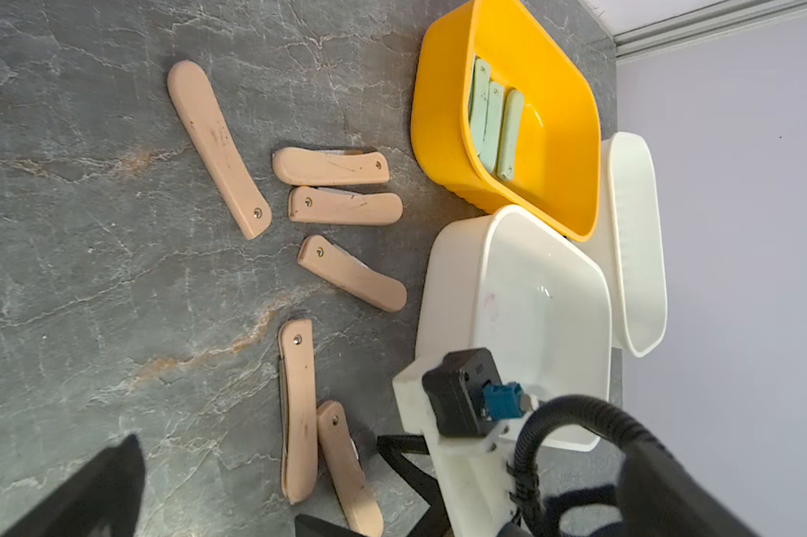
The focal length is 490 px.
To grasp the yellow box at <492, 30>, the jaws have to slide right.
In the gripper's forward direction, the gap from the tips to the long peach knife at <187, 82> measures 0.201 m.
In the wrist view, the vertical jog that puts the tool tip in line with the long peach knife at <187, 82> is 0.021 m up.
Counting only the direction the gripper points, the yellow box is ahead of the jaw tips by 0.400 m.
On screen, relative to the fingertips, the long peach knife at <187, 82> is higher.
